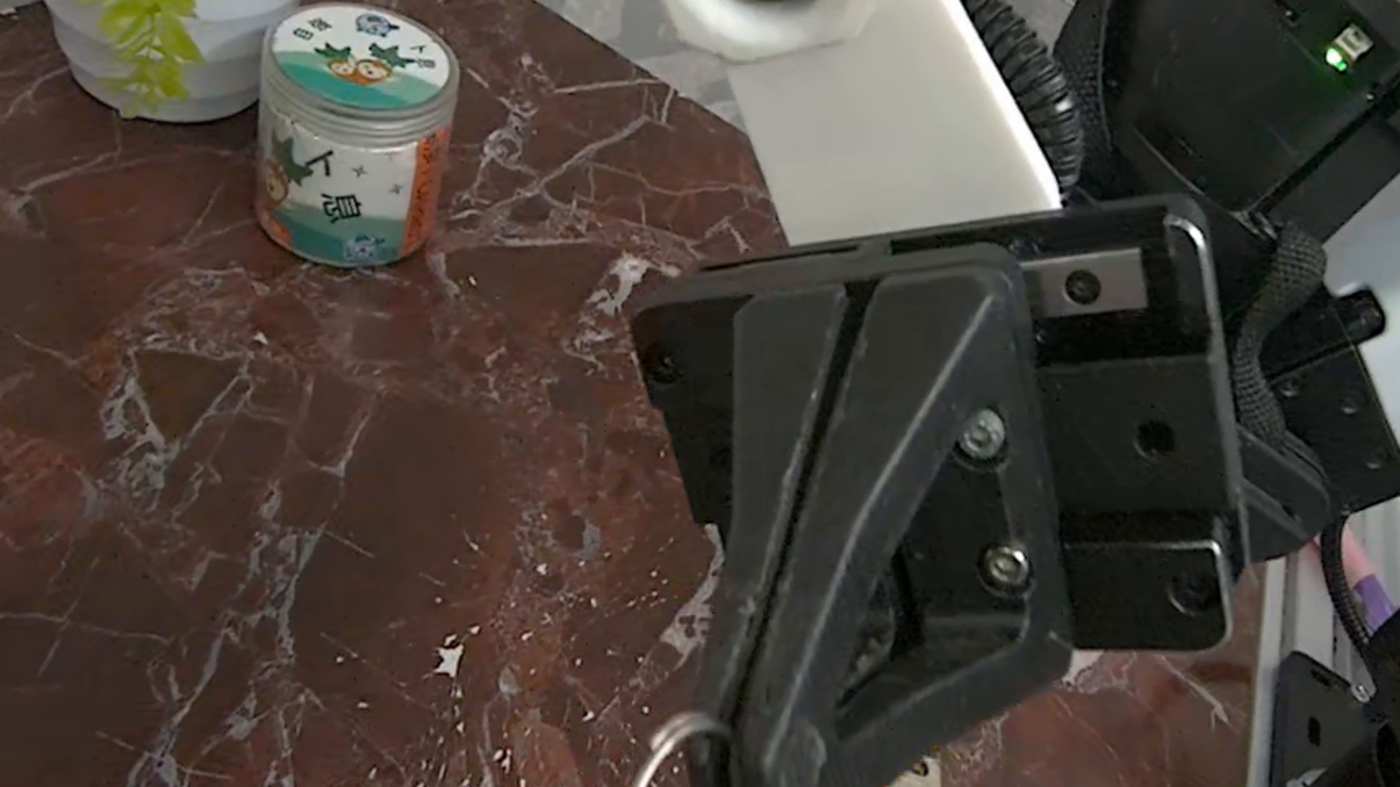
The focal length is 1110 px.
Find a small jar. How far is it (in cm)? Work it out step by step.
Position in the image: (352, 67)
Endpoints: (328, 262), (372, 9)
Apparent size = √((372 − 328)² + (262 − 9)²) = 257 px
Actual size ≈ 11.4 cm
Distance from the camera = focal length × actual size / apparent size = 1110 × 11.4 / 257 = 49.2 cm
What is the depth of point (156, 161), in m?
0.535
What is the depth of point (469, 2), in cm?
74.0
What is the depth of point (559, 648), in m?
0.430
